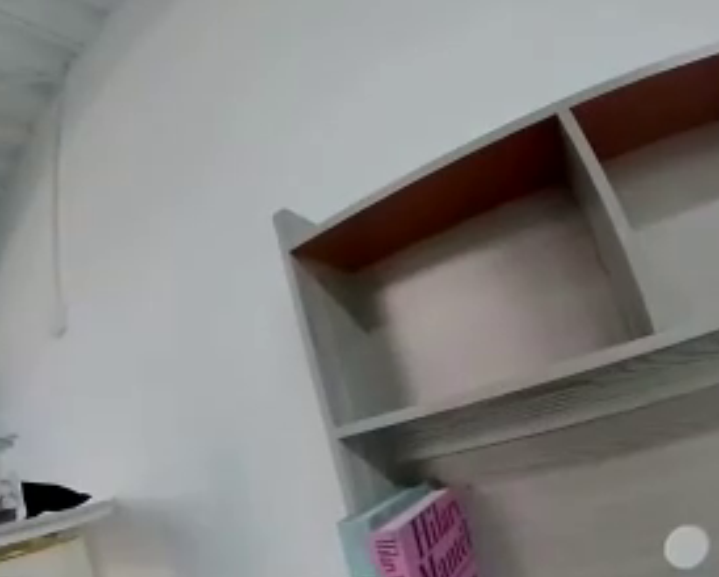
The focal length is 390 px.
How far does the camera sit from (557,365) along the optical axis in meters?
0.293

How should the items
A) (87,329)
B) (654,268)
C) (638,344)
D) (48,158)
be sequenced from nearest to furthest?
(638,344) < (654,268) < (87,329) < (48,158)

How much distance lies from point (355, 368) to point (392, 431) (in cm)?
9.3

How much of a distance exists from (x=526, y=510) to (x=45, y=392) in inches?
59.01

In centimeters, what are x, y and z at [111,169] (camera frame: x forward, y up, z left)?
(106.0, 37.1, 69.7)

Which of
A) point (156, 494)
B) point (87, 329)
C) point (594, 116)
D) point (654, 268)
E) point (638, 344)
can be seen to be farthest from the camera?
point (87, 329)

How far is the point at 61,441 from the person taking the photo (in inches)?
41.06

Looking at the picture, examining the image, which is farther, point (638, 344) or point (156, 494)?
point (156, 494)

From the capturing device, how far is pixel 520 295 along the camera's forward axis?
1.478 ft

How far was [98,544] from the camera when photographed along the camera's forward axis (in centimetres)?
86.8

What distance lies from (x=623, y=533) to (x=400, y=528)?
0.868ft

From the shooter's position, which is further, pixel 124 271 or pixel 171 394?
pixel 124 271

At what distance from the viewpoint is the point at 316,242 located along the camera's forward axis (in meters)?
0.452

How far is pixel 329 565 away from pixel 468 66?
0.749m

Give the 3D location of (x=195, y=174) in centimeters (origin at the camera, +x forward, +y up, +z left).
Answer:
(81.7, 24.8, 33.7)

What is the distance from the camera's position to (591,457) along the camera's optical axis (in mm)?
367

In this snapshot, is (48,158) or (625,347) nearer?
(625,347)

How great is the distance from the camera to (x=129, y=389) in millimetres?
841

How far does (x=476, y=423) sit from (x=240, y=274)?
47.0 cm

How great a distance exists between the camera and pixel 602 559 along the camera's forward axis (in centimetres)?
33.1

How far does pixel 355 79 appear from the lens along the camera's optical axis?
639mm

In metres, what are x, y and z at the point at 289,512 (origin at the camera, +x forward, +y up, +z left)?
(0.552, -0.348, 0.112)

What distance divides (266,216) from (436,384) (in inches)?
15.96
